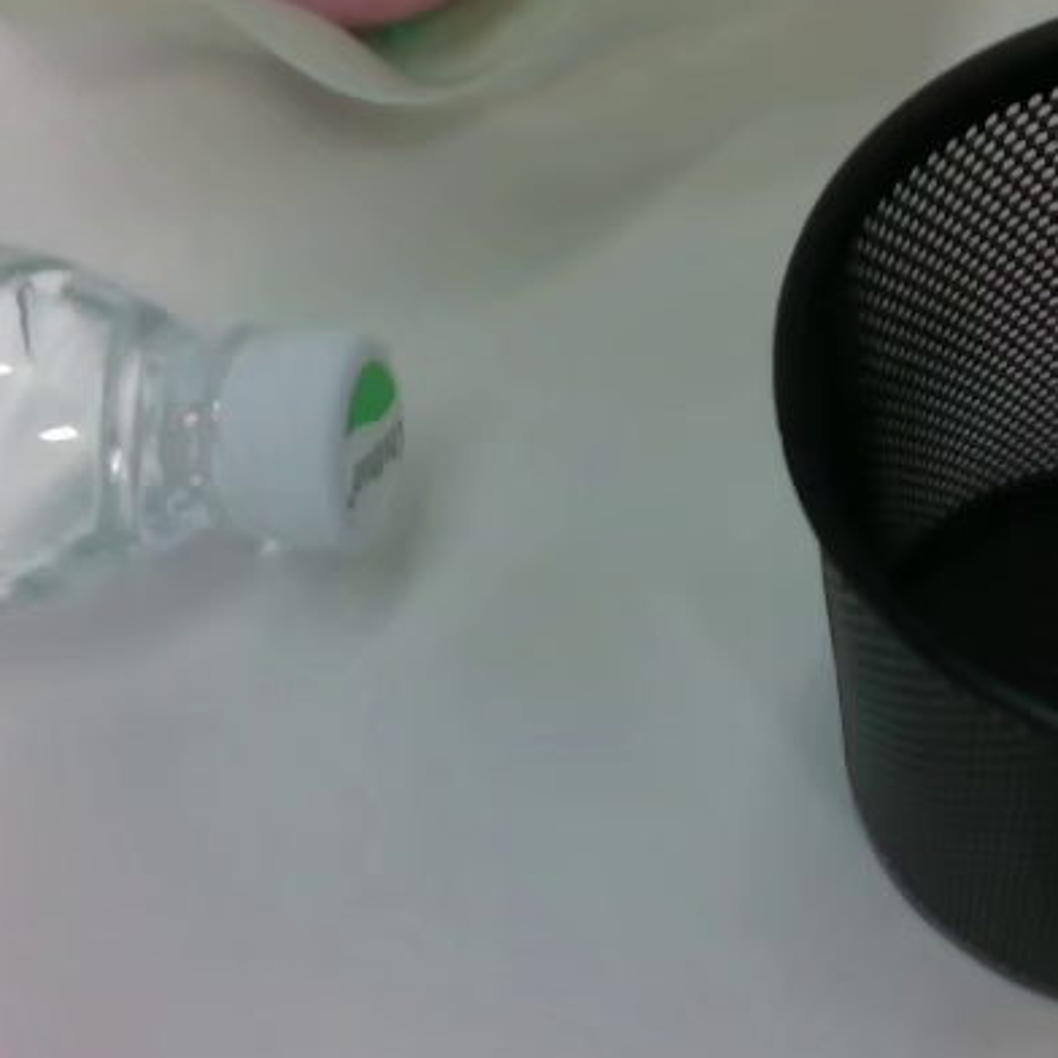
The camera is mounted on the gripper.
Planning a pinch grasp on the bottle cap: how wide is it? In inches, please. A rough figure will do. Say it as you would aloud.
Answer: one inch
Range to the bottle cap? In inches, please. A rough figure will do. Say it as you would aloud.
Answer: nine inches
